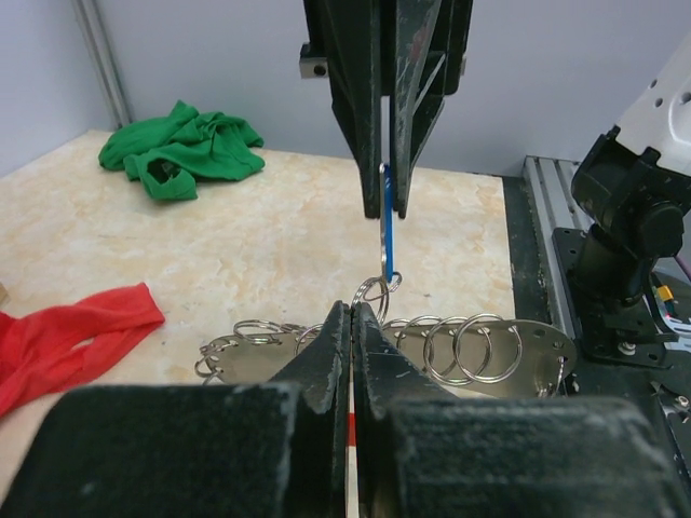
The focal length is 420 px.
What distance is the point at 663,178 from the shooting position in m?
0.312

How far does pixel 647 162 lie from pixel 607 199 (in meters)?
0.039

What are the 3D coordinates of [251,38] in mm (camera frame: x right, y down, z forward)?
(-157, -349, 659)

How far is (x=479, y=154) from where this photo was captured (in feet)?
2.262

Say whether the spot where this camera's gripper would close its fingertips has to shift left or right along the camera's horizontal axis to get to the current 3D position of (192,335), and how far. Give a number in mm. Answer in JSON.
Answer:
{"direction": "left", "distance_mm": 142}

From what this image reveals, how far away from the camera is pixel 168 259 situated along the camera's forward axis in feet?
1.507

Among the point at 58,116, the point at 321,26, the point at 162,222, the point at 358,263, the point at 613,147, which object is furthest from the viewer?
the point at 58,116

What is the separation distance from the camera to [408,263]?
46.0 cm

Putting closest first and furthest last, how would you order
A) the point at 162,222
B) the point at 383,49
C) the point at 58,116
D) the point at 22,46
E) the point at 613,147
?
the point at 383,49
the point at 613,147
the point at 162,222
the point at 22,46
the point at 58,116

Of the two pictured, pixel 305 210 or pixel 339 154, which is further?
pixel 339 154

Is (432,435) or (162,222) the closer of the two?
(432,435)

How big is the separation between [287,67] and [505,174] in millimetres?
397

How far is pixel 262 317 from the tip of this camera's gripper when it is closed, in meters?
0.261

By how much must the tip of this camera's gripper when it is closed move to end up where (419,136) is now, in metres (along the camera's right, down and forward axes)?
(0.030, -0.074, 0.038)

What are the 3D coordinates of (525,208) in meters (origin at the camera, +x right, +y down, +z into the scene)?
(0.241, -0.070, 0.582)

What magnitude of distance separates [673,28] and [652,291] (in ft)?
1.271

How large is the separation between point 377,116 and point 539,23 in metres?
0.549

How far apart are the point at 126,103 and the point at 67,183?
0.872ft

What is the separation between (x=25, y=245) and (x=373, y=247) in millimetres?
395

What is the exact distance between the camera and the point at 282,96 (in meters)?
0.703

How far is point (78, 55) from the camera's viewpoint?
2.266 feet

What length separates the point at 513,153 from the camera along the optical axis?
0.678m

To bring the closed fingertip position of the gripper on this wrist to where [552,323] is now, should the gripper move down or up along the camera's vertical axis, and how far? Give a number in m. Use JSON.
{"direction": "down", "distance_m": 0.043}

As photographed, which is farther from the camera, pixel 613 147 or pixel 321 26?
pixel 613 147

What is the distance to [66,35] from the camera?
2.177 ft

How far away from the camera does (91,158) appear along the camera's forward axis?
0.651m

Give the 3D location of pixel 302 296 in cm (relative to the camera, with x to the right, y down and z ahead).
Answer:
(-4.8, 3.6, 41.8)
